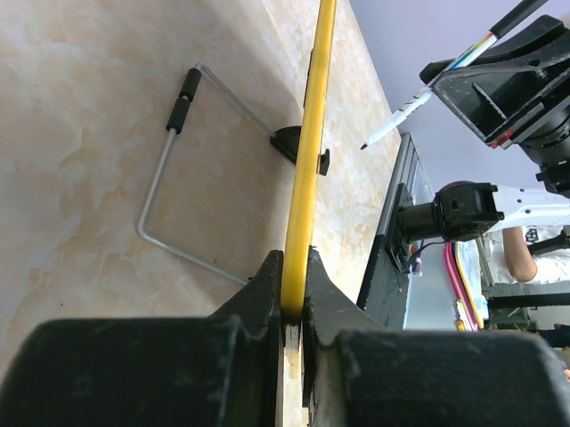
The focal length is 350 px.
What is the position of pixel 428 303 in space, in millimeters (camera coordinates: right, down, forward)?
(275, 177, 682)

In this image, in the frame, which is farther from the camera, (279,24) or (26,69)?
(279,24)

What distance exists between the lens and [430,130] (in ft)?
2.652

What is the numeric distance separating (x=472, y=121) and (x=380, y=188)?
0.294 meters

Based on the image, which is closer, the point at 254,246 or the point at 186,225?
the point at 186,225

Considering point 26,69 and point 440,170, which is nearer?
point 26,69

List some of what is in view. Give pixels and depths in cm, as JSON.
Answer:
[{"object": "marker", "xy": [412, 106], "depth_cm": 28.7}]

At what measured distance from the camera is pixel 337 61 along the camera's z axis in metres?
0.531

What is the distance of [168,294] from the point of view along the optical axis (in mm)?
210

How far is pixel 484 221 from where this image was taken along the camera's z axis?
510mm

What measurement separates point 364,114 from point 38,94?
506 millimetres

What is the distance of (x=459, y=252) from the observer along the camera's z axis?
945 mm

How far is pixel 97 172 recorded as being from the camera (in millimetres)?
188

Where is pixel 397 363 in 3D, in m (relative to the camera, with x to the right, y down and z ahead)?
(0.010, 0.014, 0.033)

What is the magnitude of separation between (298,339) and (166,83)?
0.209 metres

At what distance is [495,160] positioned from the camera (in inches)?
31.51

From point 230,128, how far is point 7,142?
0.160 metres

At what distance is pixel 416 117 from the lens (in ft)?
2.631
